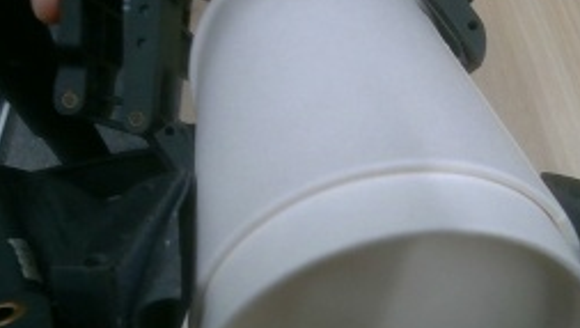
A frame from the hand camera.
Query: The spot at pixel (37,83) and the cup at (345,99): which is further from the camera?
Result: The spot at pixel (37,83).
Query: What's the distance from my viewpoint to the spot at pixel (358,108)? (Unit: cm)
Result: 7.5 cm.
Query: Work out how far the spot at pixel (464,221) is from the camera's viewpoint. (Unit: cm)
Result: 6.1 cm.
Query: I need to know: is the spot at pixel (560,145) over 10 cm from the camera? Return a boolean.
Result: True
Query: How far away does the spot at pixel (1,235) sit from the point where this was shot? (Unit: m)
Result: 0.337 m.
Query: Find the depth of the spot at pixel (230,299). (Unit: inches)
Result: 2.6 in.
